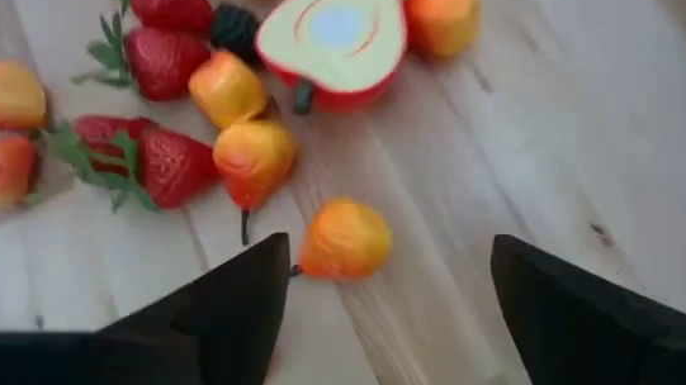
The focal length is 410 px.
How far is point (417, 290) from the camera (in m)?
0.160
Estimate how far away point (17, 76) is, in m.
0.177
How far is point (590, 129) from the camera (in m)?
0.165
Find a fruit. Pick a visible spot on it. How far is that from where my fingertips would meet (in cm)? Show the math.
Where the fingertips would meet: pixel (393, 250), depth ≈ 10.9 cm
Fruit: pixel (444, 5), depth ≈ 15.2 cm
Forward = object depth - fingertip depth = 15.2 - 10.9 = 4.3 cm
Right of the fingertips ≈ 2.3 cm
Down from the fingertips ≈ -8.4 cm
Straight-line distance = sqrt(forward^2 + right^2 + down^2) = sqrt(4.3^2 + 2.3^2 + (-8.4)^2) = 9.7 cm
